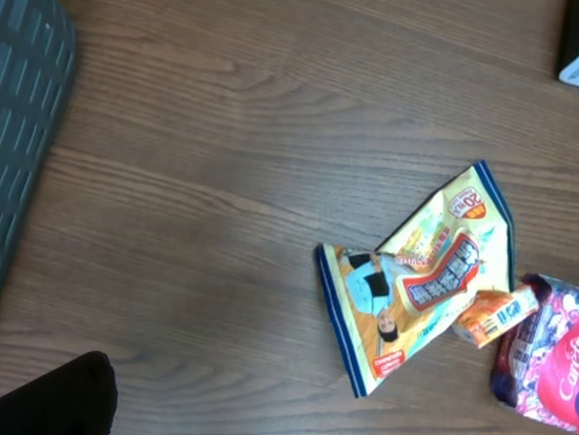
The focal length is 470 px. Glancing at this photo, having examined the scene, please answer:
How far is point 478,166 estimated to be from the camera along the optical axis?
1.485ft

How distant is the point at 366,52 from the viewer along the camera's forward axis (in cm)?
46.5

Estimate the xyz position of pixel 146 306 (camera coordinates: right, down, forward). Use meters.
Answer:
(-0.130, 0.082, 0.450)

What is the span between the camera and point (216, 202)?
0.454m

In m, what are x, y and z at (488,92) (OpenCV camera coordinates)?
(0.210, -0.133, 0.467)

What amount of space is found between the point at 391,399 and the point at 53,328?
0.322 m

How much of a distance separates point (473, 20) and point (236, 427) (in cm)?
47.6

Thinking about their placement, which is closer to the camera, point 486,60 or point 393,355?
point 393,355

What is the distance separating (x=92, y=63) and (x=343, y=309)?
0.323m

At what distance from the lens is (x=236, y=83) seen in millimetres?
459

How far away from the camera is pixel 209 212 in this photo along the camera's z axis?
45.4 cm

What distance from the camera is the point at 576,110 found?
0.470 metres

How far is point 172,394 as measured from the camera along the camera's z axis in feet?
1.473

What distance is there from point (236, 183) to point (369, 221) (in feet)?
0.441

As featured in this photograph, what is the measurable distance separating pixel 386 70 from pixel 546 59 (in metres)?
0.182

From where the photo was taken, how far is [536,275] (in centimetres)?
45.5

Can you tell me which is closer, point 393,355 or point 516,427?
point 393,355

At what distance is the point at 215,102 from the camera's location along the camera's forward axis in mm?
457

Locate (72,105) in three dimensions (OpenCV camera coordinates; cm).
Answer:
(-19.6, -10.3, 45.3)

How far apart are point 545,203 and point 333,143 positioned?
0.777ft
